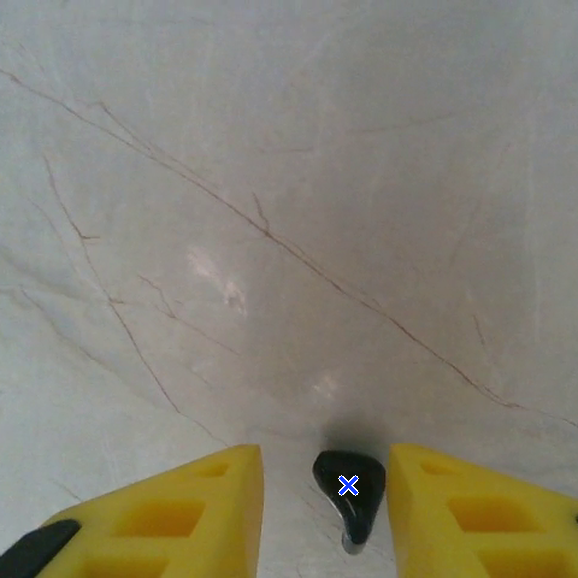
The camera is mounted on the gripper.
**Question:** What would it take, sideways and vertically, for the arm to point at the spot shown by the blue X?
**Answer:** Right by 0.5 cm / down by 0.8 cm.

